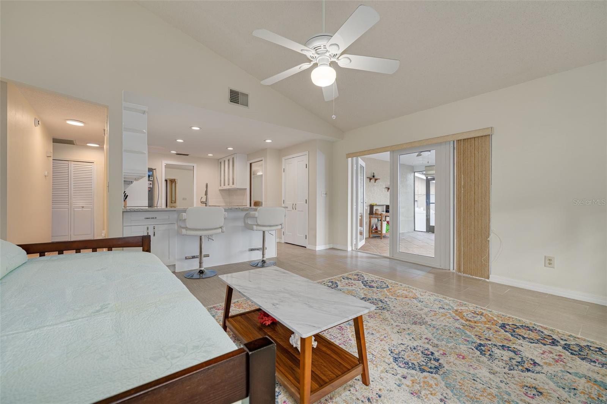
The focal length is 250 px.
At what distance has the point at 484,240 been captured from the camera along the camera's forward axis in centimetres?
332

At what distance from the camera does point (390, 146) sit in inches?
172

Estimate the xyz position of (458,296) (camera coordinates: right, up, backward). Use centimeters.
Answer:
(169, -103, -271)

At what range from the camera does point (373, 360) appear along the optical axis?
1.62 metres

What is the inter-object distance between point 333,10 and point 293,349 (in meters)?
3.19

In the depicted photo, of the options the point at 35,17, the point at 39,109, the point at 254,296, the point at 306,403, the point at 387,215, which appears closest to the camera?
the point at 306,403

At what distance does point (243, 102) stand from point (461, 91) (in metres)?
3.11

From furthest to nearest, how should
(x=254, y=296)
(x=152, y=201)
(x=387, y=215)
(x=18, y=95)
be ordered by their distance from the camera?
(x=387, y=215), (x=152, y=201), (x=18, y=95), (x=254, y=296)

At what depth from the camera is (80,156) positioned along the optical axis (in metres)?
6.12

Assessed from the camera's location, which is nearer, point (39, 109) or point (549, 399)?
point (549, 399)

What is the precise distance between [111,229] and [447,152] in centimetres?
463

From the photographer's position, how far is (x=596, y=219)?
256cm

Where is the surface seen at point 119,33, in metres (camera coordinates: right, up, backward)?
(-2.15, 1.97, -2.90)

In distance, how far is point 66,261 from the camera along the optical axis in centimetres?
152

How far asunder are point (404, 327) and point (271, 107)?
365cm

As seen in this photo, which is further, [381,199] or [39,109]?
[381,199]

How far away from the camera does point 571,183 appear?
8.86 feet

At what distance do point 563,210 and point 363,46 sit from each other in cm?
292

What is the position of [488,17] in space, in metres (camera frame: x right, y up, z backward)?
(1.77, 1.77, -2.38)

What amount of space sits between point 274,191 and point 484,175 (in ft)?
14.4

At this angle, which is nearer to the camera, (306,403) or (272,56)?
(306,403)

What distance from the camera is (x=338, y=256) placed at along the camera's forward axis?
4609mm

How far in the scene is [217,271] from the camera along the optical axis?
3590 mm
